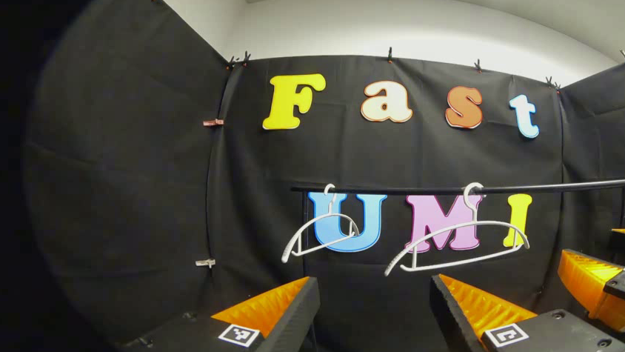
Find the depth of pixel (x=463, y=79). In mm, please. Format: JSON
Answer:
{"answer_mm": 916}
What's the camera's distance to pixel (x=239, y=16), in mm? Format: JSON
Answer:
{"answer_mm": 1627}
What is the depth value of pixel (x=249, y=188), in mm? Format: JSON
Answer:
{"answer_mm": 1078}
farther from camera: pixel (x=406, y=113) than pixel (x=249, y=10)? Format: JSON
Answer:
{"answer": false}
